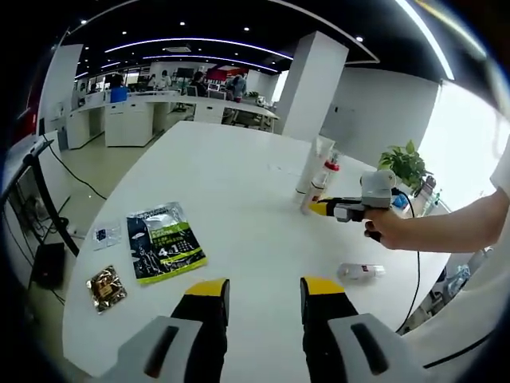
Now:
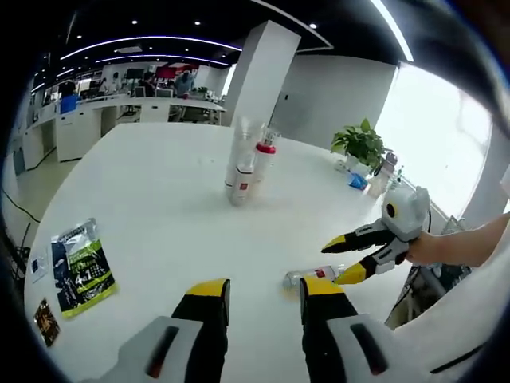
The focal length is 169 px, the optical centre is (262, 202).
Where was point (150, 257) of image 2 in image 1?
[237, 242]
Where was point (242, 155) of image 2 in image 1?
[316, 172]
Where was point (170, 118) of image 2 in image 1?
[223, 120]
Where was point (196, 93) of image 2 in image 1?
[247, 98]
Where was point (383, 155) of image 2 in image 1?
[424, 178]
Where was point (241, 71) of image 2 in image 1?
[293, 81]
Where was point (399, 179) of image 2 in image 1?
[437, 202]
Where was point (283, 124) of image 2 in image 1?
[333, 137]
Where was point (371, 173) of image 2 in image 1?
[412, 194]
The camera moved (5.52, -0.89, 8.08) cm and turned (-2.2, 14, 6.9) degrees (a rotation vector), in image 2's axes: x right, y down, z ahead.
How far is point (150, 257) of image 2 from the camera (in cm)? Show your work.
In image 1: (237, 242)
Lens distortion: too large to triangulate
Depth by eye ≈ 19.1 cm
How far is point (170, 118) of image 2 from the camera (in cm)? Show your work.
In image 1: (223, 120)
Lens distortion: too large to triangulate
Depth by eye ≈ 257.8 cm
